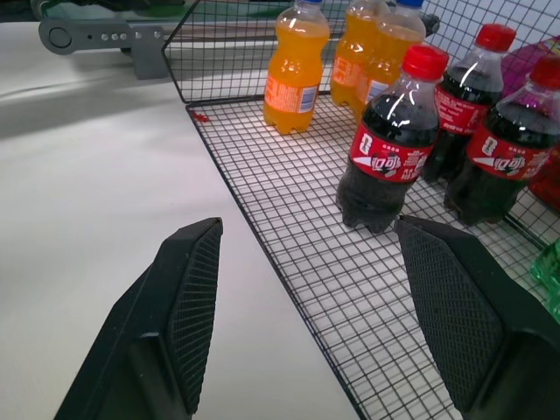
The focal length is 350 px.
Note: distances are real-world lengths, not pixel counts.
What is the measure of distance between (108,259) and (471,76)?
358 millimetres

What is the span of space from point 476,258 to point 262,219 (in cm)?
25.3

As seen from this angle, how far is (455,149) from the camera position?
353 mm

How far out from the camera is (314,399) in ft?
0.697

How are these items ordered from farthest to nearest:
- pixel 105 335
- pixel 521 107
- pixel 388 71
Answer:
1. pixel 388 71
2. pixel 521 107
3. pixel 105 335

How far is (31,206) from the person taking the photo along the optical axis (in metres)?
0.289

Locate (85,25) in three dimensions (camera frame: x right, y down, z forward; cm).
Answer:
(-22.5, -21.6, 40.2)

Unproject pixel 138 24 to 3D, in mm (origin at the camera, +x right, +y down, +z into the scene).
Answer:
(-173, -231, 429)

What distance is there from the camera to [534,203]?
0.383 m

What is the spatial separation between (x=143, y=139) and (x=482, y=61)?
13.86 inches

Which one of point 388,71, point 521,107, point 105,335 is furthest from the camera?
point 388,71

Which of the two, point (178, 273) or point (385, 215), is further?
point (385, 215)

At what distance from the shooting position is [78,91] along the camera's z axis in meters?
0.432

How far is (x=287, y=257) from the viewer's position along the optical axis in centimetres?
29.0

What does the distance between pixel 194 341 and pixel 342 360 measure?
7.37 inches

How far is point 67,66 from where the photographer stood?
0.473m

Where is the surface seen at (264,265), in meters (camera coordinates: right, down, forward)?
(-0.009, 0.046, 0.281)

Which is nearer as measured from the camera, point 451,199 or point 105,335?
point 105,335

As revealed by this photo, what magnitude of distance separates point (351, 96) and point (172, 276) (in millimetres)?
452

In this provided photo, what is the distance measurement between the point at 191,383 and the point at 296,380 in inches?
6.63

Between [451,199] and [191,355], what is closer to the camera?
[191,355]

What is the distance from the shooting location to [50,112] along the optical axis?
0.392m

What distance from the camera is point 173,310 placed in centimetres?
6.3
